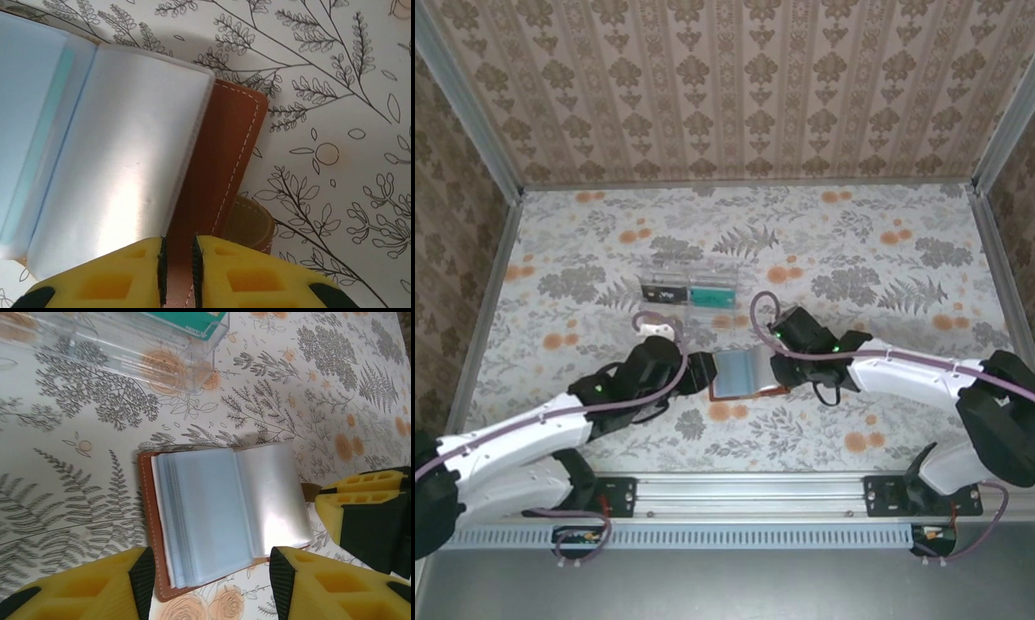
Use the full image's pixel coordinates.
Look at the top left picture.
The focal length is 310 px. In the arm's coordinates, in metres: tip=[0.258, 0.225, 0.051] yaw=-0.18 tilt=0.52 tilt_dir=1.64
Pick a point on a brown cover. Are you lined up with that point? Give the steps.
Brown cover: pixel (226, 156)
Going straight down, the gripper lands at: (190, 227)
Offset right in the image ≈ 0.015 m
Offset up in the image ≈ 0.028 m
Image right, in the arm's axes = (cos(yaw), sin(yaw)) = (cos(-0.18), sin(-0.18)) = (0.984, -0.179)
Image up, in the arm's axes = (-sin(yaw), cos(yaw)) = (0.179, 0.984)
Move = offset right × image right + offset up × image up = 0.015 × (0.984, -0.179) + 0.028 × (0.179, 0.984) = (0.020, 0.025) m
Goal = tip + move = (0.258, 0.225) + (0.020, 0.025) = (0.278, 0.250) m
Distance to move = √(0.020² + 0.025²) = 0.032 m
Lined up (within 0.02 m)? 0.032 ≥ 0.02, so no
